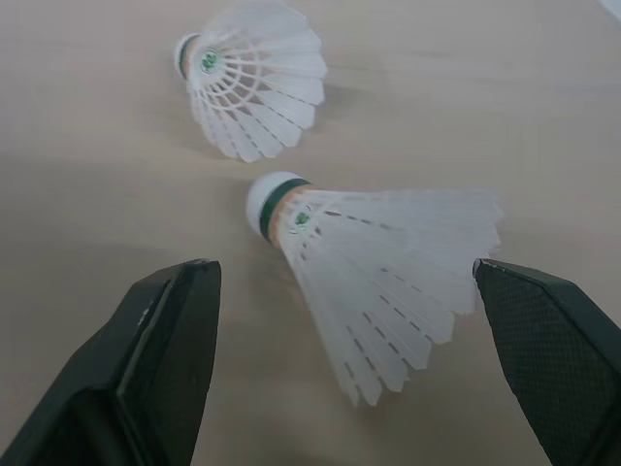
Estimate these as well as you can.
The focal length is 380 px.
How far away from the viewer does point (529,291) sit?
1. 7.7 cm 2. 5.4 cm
1
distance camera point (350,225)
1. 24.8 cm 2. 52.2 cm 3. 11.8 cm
3
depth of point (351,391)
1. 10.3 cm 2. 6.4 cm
1
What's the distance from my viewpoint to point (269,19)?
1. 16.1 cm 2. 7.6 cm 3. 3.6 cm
1
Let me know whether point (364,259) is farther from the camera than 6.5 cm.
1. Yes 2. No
1
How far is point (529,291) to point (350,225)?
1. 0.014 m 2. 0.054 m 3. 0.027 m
2
